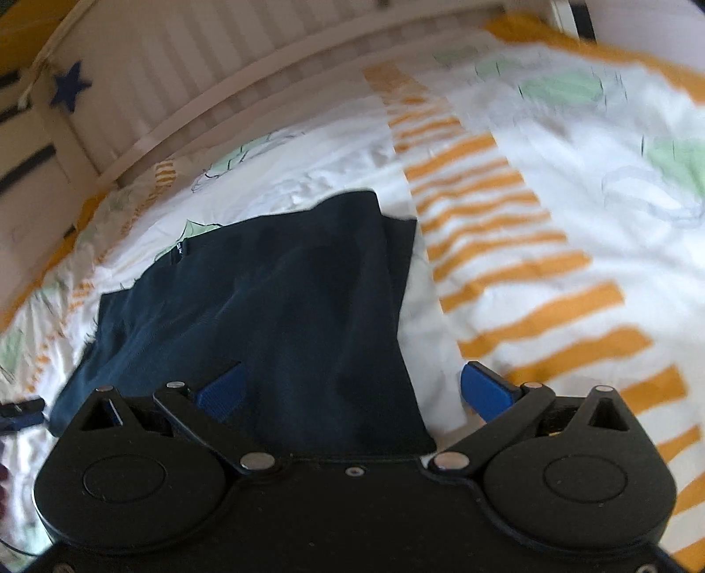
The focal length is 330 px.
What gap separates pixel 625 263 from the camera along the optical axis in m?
0.132

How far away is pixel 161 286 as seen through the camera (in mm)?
279

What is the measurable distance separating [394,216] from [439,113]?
8.99 inches

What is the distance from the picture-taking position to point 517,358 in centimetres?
13.3

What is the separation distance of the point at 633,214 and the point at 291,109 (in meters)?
0.864

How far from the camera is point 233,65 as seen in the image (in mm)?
855

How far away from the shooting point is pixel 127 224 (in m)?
0.804

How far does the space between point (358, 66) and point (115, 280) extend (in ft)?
2.882

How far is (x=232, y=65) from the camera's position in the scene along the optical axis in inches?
33.66

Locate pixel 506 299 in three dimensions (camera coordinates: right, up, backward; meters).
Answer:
(0.077, -0.005, -0.157)

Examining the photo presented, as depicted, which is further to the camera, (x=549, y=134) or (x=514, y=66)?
(x=514, y=66)

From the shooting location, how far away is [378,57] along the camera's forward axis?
32.34 inches

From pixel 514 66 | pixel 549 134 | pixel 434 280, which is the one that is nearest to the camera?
pixel 434 280

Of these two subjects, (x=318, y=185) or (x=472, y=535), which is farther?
(x=318, y=185)

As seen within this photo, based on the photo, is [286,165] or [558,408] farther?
[286,165]

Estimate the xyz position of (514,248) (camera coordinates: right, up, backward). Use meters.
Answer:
(0.094, 0.024, -0.179)

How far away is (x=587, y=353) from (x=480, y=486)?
103 mm

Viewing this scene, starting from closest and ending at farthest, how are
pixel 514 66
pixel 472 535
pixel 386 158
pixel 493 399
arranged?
pixel 472 535, pixel 493 399, pixel 386 158, pixel 514 66

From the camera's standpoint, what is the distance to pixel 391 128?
1.367ft

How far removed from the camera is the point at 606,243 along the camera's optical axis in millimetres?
150

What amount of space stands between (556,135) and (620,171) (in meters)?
0.076

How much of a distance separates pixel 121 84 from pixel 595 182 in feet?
4.711

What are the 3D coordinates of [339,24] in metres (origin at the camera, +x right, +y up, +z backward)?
(-0.054, 0.807, -0.764)
